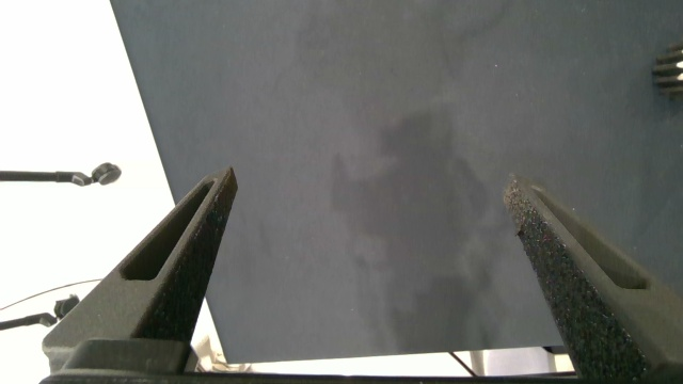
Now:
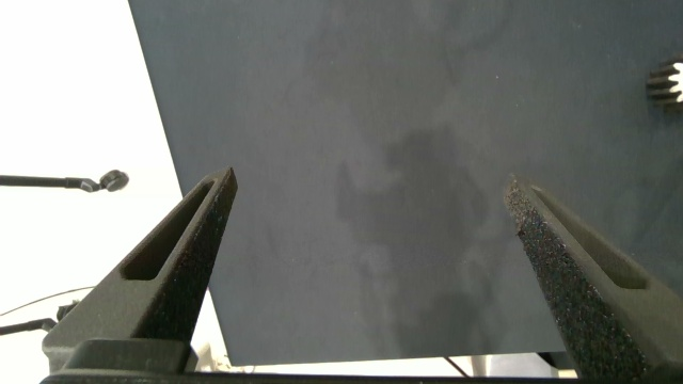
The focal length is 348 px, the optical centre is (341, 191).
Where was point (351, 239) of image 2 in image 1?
[346, 235]
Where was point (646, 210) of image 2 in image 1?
[649, 202]
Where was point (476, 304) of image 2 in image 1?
[474, 299]
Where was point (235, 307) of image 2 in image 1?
[229, 305]
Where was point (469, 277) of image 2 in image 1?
[467, 272]
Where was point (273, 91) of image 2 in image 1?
[262, 82]
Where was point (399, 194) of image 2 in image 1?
[395, 189]
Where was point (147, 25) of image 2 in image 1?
[127, 13]
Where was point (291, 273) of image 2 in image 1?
[286, 270]
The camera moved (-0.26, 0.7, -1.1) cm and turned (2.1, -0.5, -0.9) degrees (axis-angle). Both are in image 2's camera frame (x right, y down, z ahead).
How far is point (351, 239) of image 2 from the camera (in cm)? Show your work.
In image 1: (346, 235)
Lens distortion: small
Corrected for the turn = (346, 235) rotated by (-2.1, 0.5, 0.9) degrees = (348, 248)
Disparity in y = 248 - 239 = 9 px, too small to triangulate
Estimated depth ≈ 33.8 cm
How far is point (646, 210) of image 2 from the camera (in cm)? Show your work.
In image 1: (649, 202)
Lens distortion: small
Corrected for the turn = (649, 202) rotated by (-2.1, 0.5, 0.9) degrees = (655, 220)
Disparity in y = 220 - 210 = 10 px
Pixels from centre = 220 - 191 = 29 px
Depth = (focal length * move down - pixels from centre * move ahead) / disparity = (348 * 0.7 - 29 * (-1.1)) / 10 = (243.6 - (-31.9)) / 10 = 275.5 / 10 = 27.6 cm
